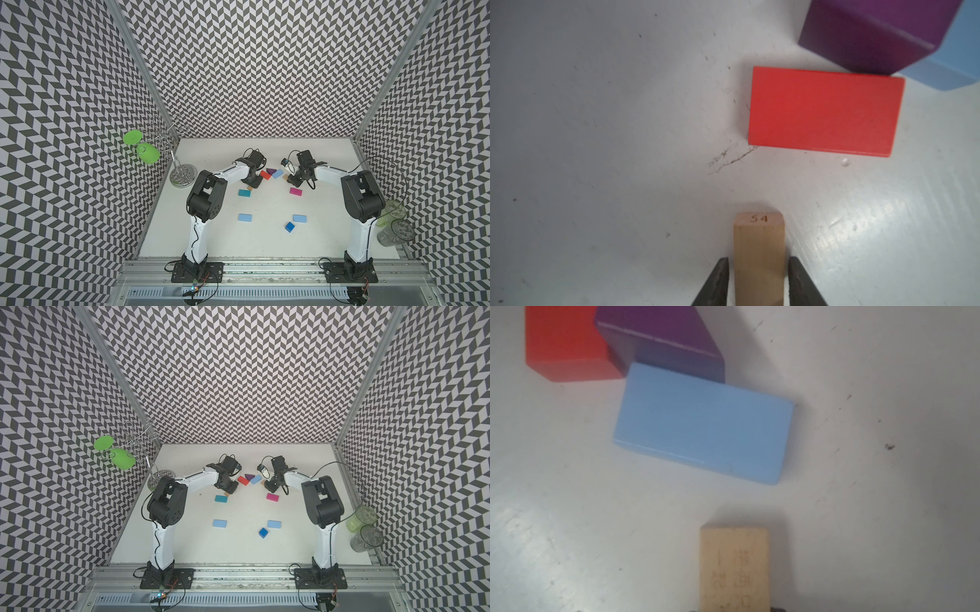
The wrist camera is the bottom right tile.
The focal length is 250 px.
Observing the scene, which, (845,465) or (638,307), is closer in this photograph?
(638,307)

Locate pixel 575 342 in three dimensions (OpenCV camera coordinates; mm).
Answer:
(-53, -36, 80)

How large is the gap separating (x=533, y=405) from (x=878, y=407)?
13.9 cm

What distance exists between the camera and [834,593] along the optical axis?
101 millimetres

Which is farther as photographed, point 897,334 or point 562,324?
point 897,334

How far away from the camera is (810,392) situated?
110mm

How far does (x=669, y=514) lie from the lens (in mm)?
95

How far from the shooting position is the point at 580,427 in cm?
9.4

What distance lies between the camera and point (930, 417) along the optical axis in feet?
0.38

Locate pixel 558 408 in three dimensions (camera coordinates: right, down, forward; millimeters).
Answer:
(-70, -19, 93)

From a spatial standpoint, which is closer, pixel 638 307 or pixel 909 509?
pixel 638 307

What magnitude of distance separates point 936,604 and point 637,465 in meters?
0.13

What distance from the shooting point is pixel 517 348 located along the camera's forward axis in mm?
93

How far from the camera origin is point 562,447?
0.09 metres

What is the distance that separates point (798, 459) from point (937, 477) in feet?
0.19

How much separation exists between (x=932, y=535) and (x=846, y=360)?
74mm

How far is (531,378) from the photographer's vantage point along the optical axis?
9.3cm

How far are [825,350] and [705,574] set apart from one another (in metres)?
0.10

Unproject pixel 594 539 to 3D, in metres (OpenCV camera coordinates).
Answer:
(-0.054, 0.029, 0.090)

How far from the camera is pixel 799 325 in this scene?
112 mm

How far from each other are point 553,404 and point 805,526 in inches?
4.29
